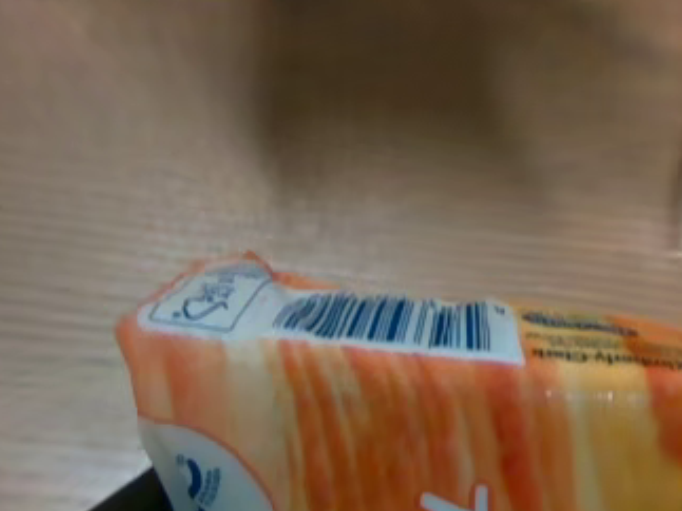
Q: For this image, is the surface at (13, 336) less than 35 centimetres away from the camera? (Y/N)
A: Y.
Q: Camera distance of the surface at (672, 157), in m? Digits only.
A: 0.185
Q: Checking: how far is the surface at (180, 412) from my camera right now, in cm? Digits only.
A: 8.0
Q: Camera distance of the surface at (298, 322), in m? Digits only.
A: 0.081
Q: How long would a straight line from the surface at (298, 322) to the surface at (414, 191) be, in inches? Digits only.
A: 4.2
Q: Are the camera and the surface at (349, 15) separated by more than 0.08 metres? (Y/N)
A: Y.
